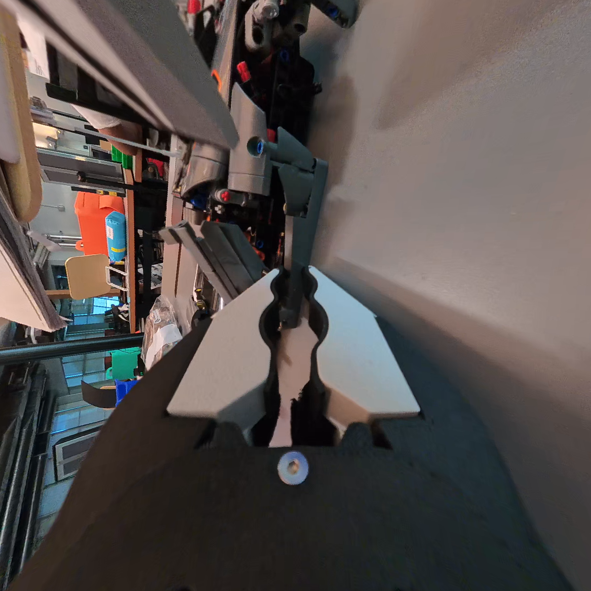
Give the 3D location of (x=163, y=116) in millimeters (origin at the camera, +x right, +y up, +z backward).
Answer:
(-38, 52, -72)

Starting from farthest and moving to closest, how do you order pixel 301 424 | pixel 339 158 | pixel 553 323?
1. pixel 301 424
2. pixel 339 158
3. pixel 553 323

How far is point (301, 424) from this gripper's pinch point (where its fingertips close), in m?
0.100

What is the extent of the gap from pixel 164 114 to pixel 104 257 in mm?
2129

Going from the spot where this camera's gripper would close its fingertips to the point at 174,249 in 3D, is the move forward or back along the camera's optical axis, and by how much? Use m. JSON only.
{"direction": "forward", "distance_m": 0.357}

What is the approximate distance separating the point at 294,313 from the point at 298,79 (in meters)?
0.132

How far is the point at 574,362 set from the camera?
6.5 centimetres

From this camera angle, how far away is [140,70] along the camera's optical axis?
5.6cm

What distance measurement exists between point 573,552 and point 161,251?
277.7 centimetres

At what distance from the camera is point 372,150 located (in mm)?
113

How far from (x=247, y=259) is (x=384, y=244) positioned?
0.227 feet

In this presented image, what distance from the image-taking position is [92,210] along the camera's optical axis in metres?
1.755

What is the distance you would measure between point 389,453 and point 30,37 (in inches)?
59.82

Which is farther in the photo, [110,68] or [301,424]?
[301,424]

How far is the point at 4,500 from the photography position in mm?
4115

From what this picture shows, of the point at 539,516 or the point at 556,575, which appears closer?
the point at 556,575

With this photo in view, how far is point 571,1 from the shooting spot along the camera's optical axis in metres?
0.063

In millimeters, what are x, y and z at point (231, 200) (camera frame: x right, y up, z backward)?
(-35, 52, -136)

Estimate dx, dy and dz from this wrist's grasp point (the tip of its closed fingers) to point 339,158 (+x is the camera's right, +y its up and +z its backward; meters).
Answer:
(0.023, 0.056, 0.022)

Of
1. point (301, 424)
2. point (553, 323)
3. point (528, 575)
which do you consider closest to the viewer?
point (528, 575)

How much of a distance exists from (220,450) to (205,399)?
17 millimetres

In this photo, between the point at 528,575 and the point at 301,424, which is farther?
the point at 301,424

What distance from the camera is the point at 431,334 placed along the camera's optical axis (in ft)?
0.310

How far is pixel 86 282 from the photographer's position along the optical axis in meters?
1.731

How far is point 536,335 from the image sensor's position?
0.071 m

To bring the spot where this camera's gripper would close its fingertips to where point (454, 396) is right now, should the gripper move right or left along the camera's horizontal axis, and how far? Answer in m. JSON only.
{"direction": "right", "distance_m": 0.042}

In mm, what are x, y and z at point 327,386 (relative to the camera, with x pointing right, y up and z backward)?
(9, -25, -69)
